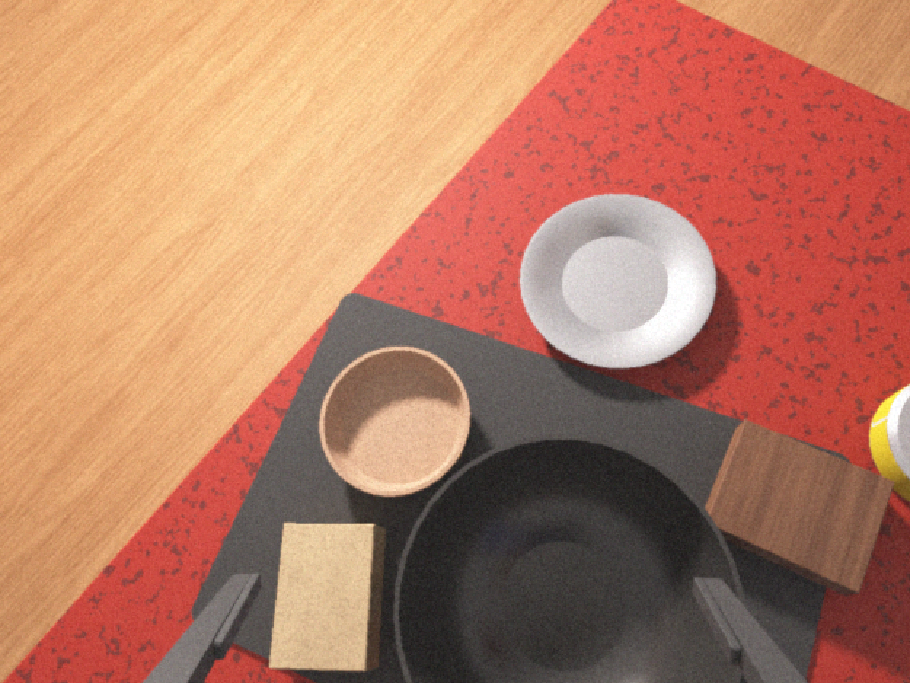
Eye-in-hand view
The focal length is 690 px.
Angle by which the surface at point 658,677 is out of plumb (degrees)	47
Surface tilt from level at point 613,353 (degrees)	14
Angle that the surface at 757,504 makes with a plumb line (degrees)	90
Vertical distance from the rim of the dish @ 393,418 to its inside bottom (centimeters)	2
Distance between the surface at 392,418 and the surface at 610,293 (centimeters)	19
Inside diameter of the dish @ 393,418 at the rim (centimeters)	10
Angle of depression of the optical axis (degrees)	68
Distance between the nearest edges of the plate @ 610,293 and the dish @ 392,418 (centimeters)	7
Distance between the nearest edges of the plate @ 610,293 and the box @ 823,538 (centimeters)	6
